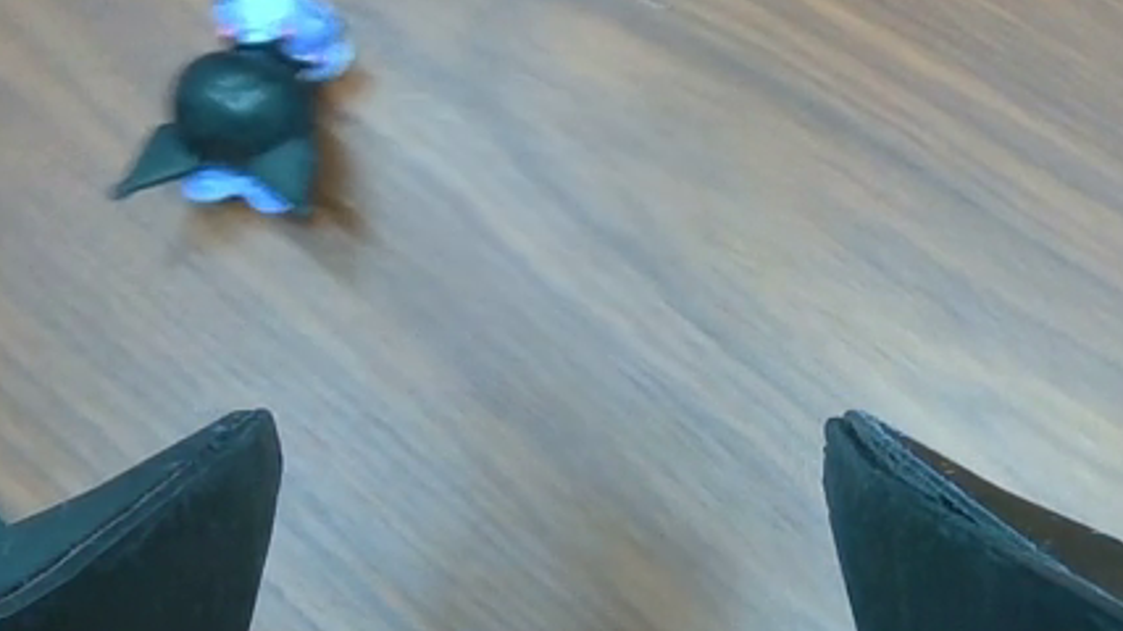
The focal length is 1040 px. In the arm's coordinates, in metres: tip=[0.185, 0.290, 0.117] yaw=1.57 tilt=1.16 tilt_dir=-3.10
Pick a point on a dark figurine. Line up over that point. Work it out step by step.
Dark figurine: at (238, 140)
Where the gripper would land: (592, 503)
Offset right in the image ≈ -0.083 m
Offset up in the image ≈ 0.084 m
Image right, in the arm's axes = (cos(yaw), sin(yaw)) = (cos(1.57), sin(1.57)) = (0.001, 1.000)
Image up, in the arm's axes = (-sin(yaw), cos(yaw)) = (-1.000, 0.001)
Move = offset right × image right + offset up × image up = -0.083 × (0.001, 1.000) + 0.084 × (-1.000, 0.001) = (-0.084, -0.083) m
Goal = tip + move = (0.185, 0.290) + (-0.084, -0.083) = (0.101, 0.207) m
Distance to move = √((-0.084)² + (-0.083)²) = 0.118 m
Lined up to begin with (within 0.02 m)? 0.118 ≥ 0.02, so no
